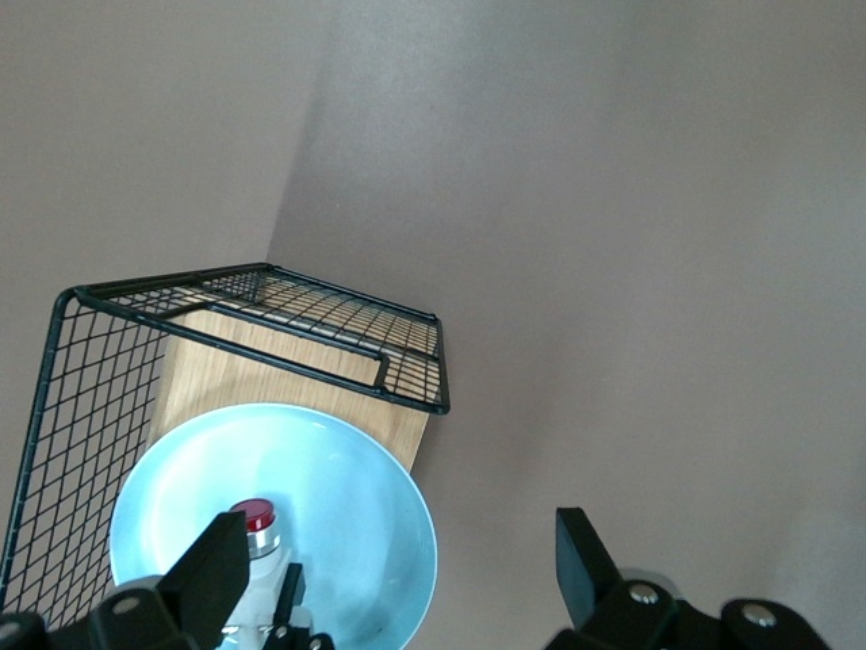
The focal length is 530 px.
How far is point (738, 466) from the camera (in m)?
0.483
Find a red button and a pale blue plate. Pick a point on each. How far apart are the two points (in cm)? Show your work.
Red button: pixel (260, 513), depth ≈ 29.2 cm
Pale blue plate: pixel (353, 513), depth ≈ 30.7 cm
Gap across the image ≈ 5.0 cm
Depth gap = 30.7 - 29.2 = 1.5 cm
Straight-line distance = sqrt(gap across the image^2 + depth gap^2) = sqrt(5.0^2 + 1.5^2) = 5.2 cm
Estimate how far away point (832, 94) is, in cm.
42.7
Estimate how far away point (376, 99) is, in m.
0.423
